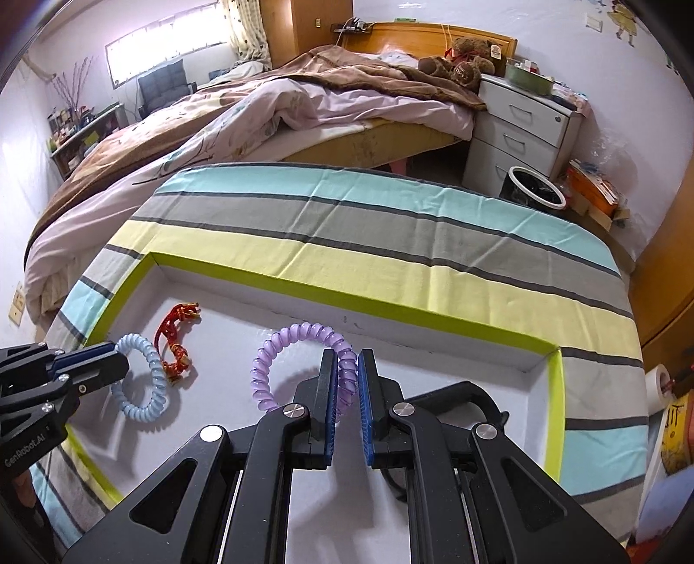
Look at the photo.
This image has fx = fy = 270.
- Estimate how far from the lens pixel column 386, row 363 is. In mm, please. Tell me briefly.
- The depth is 140 millimetres.
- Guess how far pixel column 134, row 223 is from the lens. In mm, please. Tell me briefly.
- Pixel column 134, row 223 sits about 246 millimetres away.
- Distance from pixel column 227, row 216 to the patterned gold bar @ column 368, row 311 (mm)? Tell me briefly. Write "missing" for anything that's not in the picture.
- missing
